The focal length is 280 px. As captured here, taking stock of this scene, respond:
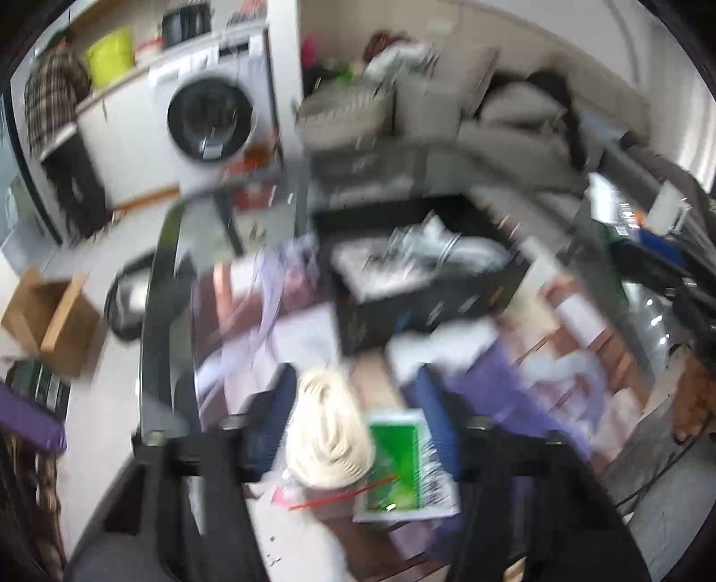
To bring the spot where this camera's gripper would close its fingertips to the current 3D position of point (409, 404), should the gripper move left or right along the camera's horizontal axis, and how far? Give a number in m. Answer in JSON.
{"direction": "right", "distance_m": 0.044}

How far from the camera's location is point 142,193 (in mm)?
1212

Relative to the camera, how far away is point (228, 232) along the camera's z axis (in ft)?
1.309

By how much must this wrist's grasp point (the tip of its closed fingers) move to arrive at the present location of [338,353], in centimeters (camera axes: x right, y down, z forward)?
(-1.6, 1.5, 11.6)

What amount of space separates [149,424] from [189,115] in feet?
4.404

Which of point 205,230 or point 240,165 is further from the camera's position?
point 240,165

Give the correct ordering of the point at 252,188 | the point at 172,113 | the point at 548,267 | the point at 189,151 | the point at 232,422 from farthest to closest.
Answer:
1. the point at 189,151
2. the point at 172,113
3. the point at 252,188
4. the point at 548,267
5. the point at 232,422

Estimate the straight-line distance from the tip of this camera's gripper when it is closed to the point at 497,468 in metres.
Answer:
0.087

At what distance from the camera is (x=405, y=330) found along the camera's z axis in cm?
24.5

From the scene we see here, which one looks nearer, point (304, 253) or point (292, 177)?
point (304, 253)

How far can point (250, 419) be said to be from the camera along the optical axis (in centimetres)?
7.5

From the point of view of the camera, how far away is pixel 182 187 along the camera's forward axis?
1196mm

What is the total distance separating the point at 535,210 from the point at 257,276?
522mm

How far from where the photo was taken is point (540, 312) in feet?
0.880

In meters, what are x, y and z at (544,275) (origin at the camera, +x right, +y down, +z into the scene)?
(0.254, -0.030, 0.308)

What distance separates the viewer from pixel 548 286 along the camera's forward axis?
29.4 centimetres

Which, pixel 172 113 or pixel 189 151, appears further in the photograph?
pixel 189 151

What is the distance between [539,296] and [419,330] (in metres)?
0.173

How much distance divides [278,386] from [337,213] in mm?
281

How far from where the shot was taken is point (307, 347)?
25.0 cm

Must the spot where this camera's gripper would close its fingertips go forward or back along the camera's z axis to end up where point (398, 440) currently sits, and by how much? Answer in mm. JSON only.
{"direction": "forward", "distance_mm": 61}

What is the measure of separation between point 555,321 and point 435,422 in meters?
0.268

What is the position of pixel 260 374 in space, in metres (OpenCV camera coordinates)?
(-0.087, 0.070, 0.231)

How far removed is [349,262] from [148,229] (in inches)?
59.54

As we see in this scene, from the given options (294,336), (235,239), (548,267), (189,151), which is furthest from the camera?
(189,151)

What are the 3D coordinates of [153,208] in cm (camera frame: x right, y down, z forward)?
(-126.2, -55.6, 130.7)

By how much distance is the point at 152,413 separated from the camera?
0.653ft
